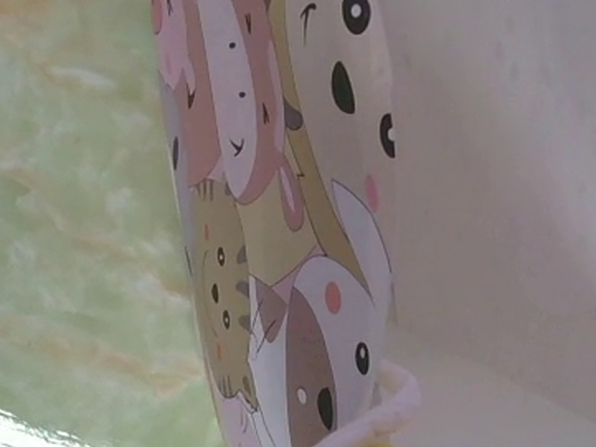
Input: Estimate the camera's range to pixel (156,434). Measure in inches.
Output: about 13.8 inches
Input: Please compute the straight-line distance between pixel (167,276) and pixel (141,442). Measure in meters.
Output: about 0.091 meters
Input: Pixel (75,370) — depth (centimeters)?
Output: about 33.8 centimeters
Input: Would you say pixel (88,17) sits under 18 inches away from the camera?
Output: yep
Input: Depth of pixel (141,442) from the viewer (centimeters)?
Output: about 34.9 centimeters
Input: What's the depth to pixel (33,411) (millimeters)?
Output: about 335 millimeters
